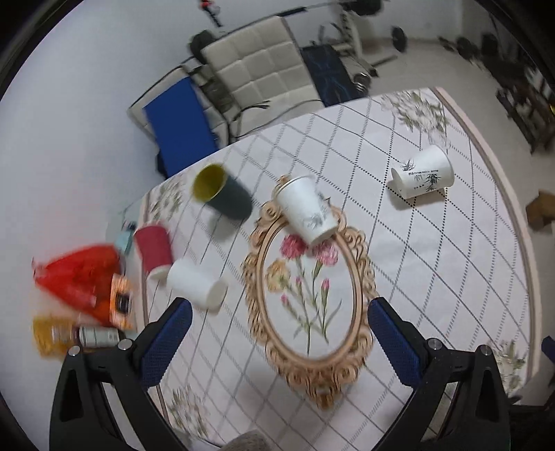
Query: Any idea how far the table @ (451, 277) is from the point at (456, 286) (centimetres)? Tell me briefly.
Result: The distance is about 1.9 cm.
Query: Any idea how far the point at (283, 352) is from the point at (400, 193) (centimetres)? Tell me briefly.
Result: The distance is about 33.9 cm.
Query: Any idea how far the point at (335, 302) is from the point at (147, 244) (centimetres)? Tell me briefly.
Result: The distance is about 42.2 cm.
Query: Any idea how far the point at (317, 392) is from the point at (319, 362) (centimetres)? Tell me briefly.
Result: The distance is about 6.2 cm.
